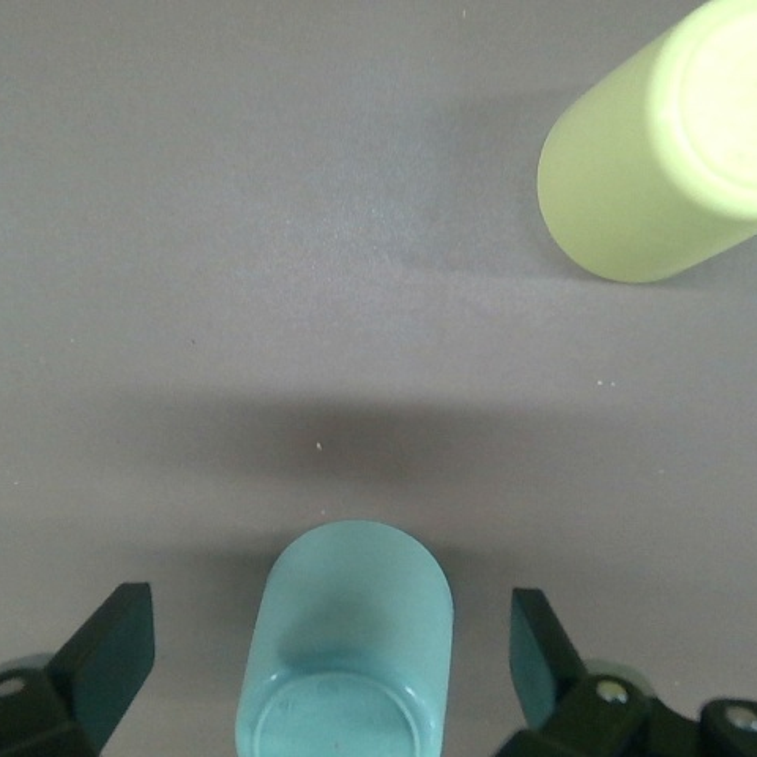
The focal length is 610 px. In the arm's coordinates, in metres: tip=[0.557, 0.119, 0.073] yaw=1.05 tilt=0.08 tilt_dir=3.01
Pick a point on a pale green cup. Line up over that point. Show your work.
Pale green cup: at (740, 117)
Going straight down, the gripper lands at: (351, 539)
Offset right in the picture ≈ 0.101 m
Offset up in the picture ≈ 0.124 m
Picture right, in the arm's axes = (cos(yaw), sin(yaw)) = (cos(1.05), sin(1.05)) = (0.498, 0.867)
Picture up, in the arm's axes = (-sin(yaw), cos(yaw)) = (-0.867, 0.498)
Move = offset right × picture right + offset up × picture up = 0.101 × (0.498, 0.867) + 0.124 × (-0.867, 0.498) = (-0.057, 0.149) m
Target = tip + move = (0.557, 0.119) + (-0.057, 0.149) = (0.500, 0.268) m
Distance to move = √((-0.057)² + 0.149²) = 0.160 m
Lined up already (within 0.02 m)? 0.160 ≥ 0.02, so no
